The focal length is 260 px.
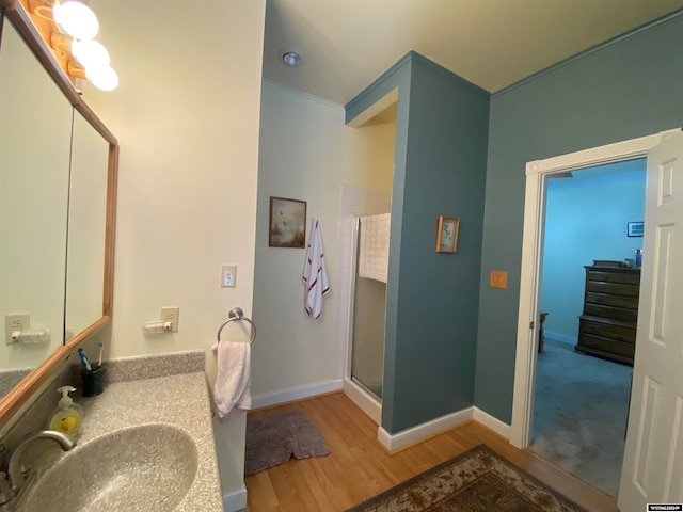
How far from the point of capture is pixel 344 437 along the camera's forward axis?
1.96 metres

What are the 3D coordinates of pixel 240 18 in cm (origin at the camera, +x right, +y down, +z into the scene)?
(-50, -118, 130)

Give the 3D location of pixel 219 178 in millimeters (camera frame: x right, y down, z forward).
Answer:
(-600, -380, 1287)

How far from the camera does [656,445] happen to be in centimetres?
126

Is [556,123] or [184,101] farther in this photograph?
[556,123]

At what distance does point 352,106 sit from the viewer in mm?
2430

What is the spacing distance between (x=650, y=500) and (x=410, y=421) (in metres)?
1.19

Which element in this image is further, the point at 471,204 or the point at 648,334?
the point at 471,204

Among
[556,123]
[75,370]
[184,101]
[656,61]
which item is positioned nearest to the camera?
[75,370]

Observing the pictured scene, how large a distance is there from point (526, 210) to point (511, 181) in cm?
28

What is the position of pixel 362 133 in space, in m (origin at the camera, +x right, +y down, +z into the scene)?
(0.21, -1.23, 2.63)

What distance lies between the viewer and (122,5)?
1.10m

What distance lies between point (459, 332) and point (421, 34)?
2136 millimetres

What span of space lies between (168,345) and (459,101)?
2514 mm

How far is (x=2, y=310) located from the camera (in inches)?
23.5

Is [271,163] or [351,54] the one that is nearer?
[351,54]

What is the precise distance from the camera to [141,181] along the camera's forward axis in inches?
45.5

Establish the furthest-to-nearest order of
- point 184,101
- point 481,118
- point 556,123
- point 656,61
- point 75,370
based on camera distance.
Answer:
point 481,118
point 556,123
point 656,61
point 184,101
point 75,370

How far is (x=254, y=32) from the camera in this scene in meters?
1.34

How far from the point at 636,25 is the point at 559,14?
47 centimetres

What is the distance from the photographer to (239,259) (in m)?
1.34

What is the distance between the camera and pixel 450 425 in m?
2.13

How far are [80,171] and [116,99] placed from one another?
40 centimetres
